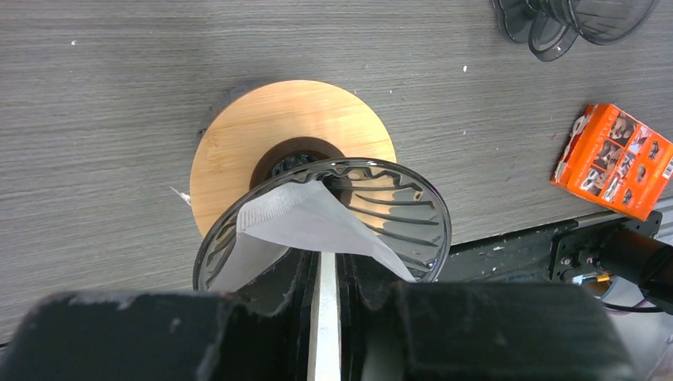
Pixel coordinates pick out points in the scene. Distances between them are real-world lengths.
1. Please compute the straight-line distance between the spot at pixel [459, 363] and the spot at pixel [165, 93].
10.8 inches
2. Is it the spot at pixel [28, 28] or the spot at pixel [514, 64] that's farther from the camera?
The spot at pixel [514, 64]
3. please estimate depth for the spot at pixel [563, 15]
10.2 inches
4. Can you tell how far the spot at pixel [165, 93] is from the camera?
9.9 inches
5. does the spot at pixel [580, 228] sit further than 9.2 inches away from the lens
Yes
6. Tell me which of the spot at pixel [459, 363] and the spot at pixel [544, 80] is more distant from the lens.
The spot at pixel [544, 80]
